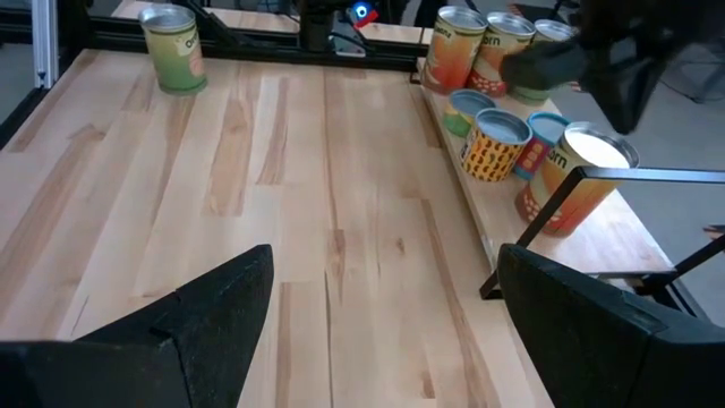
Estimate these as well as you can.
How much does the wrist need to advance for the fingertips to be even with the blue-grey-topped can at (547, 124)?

33.8 centimeters

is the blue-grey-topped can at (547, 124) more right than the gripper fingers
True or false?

True

